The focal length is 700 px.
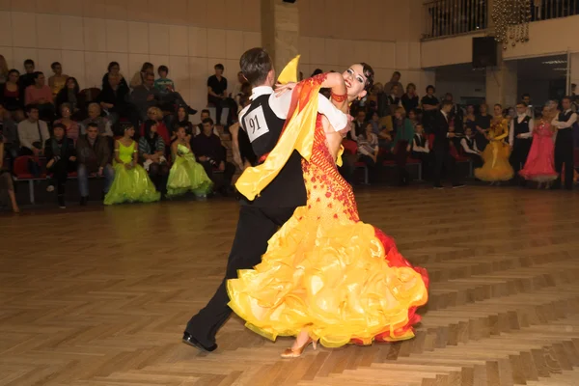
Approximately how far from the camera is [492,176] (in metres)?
11.5

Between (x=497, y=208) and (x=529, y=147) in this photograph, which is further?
(x=529, y=147)

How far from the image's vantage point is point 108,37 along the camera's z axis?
1240 centimetres

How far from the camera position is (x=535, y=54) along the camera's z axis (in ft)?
44.9

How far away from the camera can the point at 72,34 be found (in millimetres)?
12078

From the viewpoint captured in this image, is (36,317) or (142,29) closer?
(36,317)

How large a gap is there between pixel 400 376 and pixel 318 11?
1291 cm

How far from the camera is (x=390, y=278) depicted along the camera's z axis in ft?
9.89

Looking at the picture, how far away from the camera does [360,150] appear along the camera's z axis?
11.4m

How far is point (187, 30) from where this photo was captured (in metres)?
13.2

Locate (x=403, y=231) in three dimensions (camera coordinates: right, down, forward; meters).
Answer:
(1.06, 0.35, 6.50)

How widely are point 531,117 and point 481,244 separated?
654cm

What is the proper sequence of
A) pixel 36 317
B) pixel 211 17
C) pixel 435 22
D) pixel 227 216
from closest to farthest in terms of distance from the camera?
pixel 36 317
pixel 227 216
pixel 211 17
pixel 435 22

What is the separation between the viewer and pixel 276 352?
10.2ft

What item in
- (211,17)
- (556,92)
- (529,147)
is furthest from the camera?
(556,92)

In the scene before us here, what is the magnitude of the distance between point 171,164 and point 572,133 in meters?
5.99

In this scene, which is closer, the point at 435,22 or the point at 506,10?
the point at 506,10

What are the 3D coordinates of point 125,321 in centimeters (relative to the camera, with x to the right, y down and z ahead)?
(-84, 66, 359)

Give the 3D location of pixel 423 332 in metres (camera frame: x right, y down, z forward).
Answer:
(0.64, 0.67, 3.36)

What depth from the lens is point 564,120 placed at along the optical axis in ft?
34.2

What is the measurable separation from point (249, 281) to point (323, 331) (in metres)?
0.38

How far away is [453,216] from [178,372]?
5172 mm

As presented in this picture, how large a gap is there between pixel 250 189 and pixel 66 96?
27.6 feet
